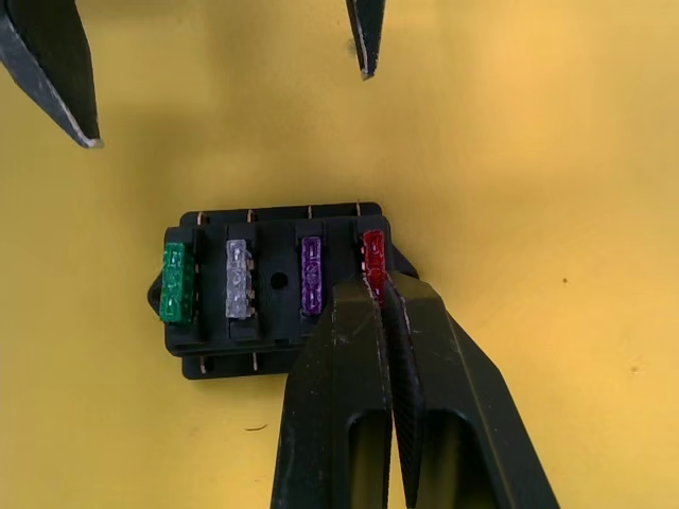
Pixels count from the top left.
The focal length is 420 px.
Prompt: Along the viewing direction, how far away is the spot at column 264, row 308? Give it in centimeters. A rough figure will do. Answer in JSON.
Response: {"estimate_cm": 12}

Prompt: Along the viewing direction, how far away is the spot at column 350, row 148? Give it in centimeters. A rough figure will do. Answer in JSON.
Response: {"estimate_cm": 14}

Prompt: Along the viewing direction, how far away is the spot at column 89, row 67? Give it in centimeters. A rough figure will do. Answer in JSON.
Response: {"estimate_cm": 11}

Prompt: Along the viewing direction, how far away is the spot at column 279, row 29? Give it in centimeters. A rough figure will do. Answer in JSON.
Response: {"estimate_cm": 15}

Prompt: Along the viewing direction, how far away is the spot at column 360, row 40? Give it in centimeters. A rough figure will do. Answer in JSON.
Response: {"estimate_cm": 10}

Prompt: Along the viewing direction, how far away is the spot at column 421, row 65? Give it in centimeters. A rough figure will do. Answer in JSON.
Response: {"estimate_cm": 15}

